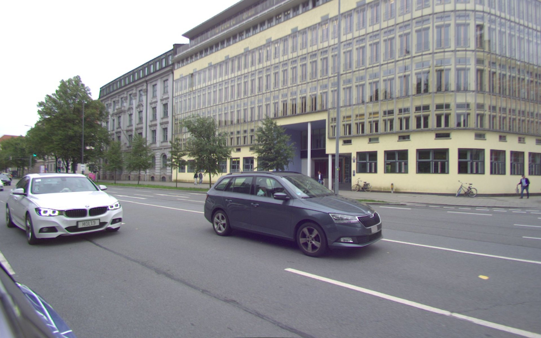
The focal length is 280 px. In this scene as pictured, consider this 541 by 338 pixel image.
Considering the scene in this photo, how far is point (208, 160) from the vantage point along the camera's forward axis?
26522 mm

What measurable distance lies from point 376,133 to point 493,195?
9801 millimetres

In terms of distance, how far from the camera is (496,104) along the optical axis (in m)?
22.1

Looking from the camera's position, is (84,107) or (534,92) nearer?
(534,92)

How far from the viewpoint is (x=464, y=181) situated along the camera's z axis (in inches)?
835

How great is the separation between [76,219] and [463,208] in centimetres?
1643

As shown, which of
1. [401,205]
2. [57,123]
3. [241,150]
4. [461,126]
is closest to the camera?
[401,205]

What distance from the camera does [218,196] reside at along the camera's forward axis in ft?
21.4

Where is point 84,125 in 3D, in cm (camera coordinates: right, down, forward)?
(-3375, -766, 5219)

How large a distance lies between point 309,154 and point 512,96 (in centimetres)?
1929

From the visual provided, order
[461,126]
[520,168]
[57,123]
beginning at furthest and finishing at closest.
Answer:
[57,123] > [520,168] > [461,126]

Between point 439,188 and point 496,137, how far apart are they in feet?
20.1

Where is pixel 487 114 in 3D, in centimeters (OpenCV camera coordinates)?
(1713, -406, 2176)

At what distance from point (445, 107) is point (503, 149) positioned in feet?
21.0

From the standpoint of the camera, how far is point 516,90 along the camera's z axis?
2303 centimetres

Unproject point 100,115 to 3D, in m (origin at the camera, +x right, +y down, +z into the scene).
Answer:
(-33.44, -10.29, 56.71)

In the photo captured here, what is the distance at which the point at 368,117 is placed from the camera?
82.5ft

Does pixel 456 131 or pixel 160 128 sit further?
pixel 160 128

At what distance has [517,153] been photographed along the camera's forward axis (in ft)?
78.5

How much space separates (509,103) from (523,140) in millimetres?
3402

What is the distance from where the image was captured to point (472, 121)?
21454mm

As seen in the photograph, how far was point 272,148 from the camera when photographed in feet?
67.3

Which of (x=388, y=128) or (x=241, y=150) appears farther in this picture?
(x=241, y=150)
